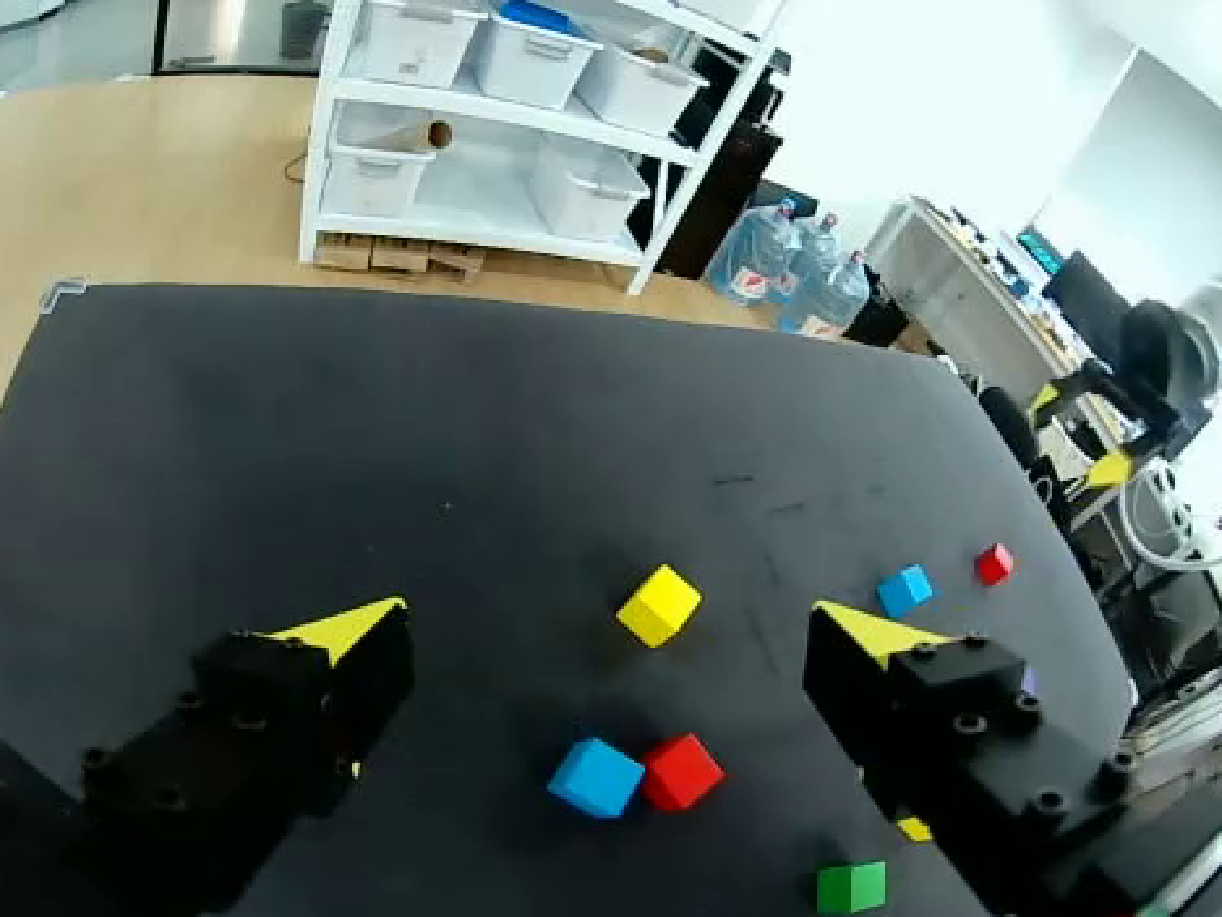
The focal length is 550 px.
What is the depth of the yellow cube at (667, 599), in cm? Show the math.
Actual size ≈ 4.0 cm
Edges: (637, 633), (684, 580)
Size in the image = sqrt((684 - 637)^2 + (633 - 580)^2) = 71 px
Depth = focal length * actual size / size in the image = 550 * 4.0 / 71 = 31.0 cm
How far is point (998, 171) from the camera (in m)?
2.299
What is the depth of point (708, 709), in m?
0.282
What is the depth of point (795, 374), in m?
0.566
